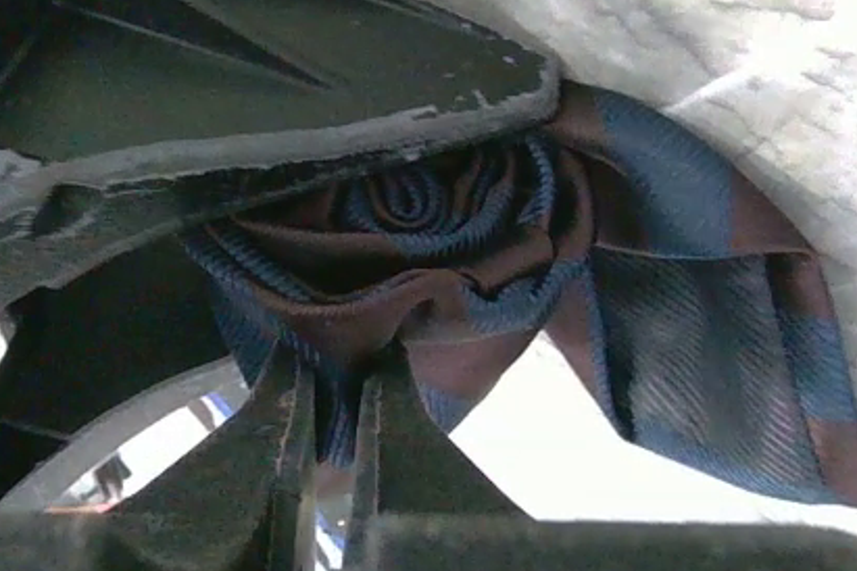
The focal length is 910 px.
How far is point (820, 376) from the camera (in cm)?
13.8
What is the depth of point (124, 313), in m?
0.169
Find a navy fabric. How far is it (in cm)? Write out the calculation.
Position in the image: (580, 232)
Endpoints: (189, 251), (831, 305)
Apparent size = √((831 - 189)² + (305 - 251)²) = 644 px
True size ≈ 9.5 cm
Depth = focal length · true size / apparent size = 910 · 9.5 / 644 = 13.4 cm
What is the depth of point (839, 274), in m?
0.130
